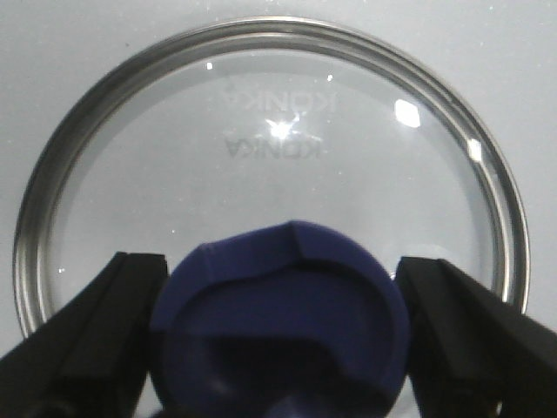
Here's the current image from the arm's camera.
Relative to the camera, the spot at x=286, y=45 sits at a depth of 15cm.
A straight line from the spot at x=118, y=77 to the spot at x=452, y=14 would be 12cm long.
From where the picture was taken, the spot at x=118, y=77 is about 15cm away.
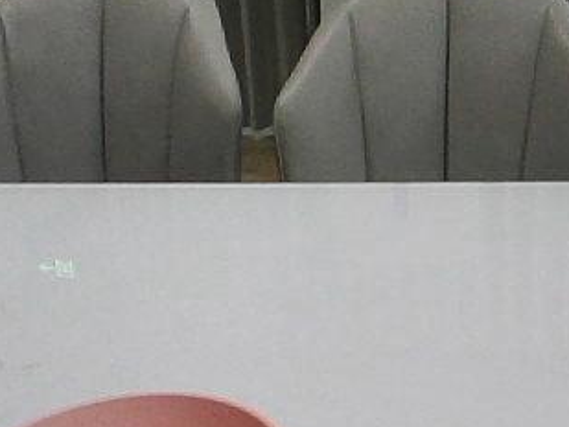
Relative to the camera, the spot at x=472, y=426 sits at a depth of 48cm.
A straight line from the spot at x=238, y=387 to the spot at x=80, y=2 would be 98cm long.
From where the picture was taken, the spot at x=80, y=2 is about 139cm away.
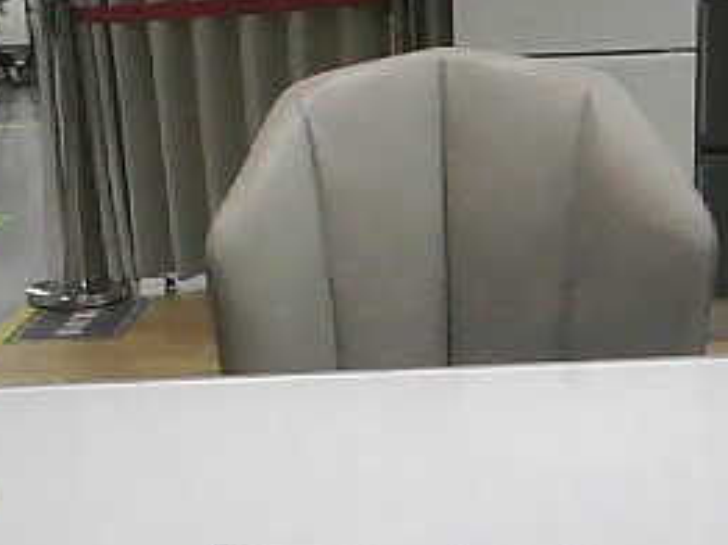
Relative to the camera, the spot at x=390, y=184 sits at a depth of 130cm.
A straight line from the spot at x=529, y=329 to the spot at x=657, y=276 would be 14cm long.
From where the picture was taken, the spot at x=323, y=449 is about 75cm away.
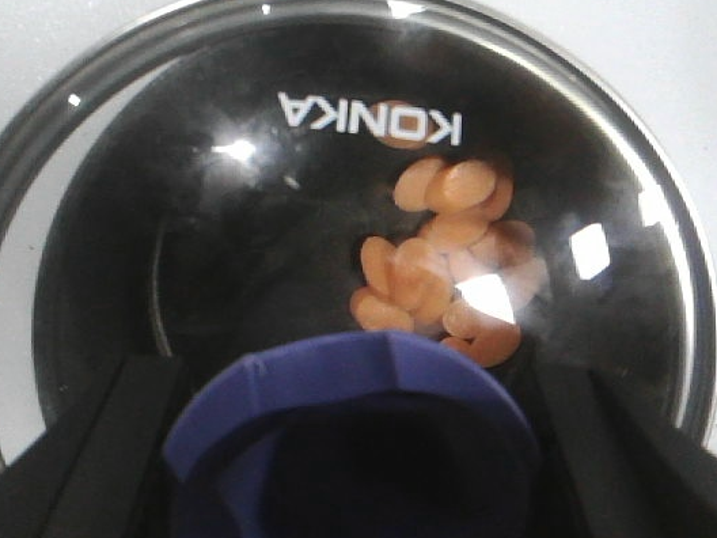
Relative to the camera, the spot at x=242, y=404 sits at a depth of 9cm.
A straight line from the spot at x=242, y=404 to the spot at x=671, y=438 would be 6cm long.
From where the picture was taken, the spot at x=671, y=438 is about 9cm away.
